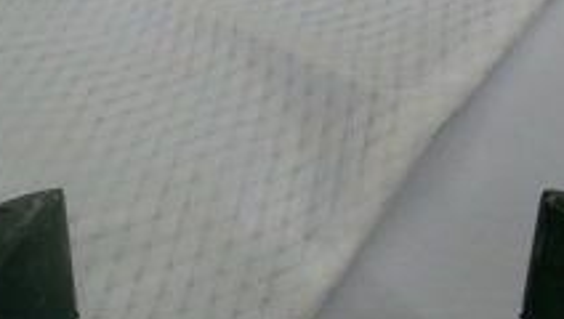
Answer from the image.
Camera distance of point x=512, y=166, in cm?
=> 15.4
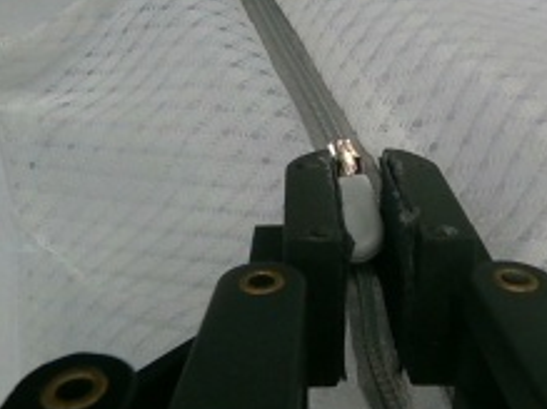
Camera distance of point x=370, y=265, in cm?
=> 9.4
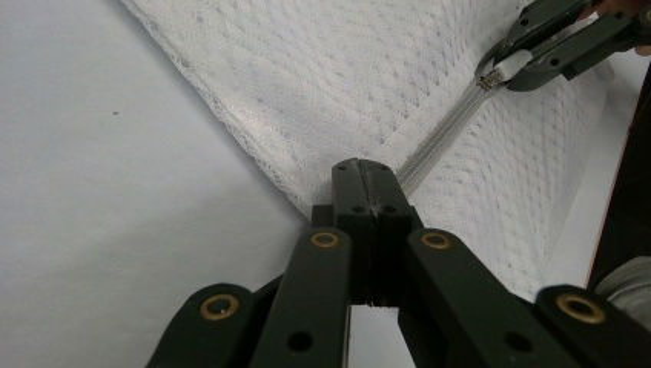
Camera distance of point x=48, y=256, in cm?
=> 7.5
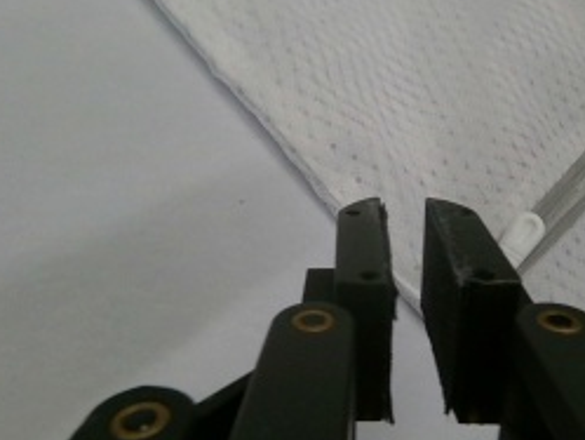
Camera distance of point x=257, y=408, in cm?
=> 5.3
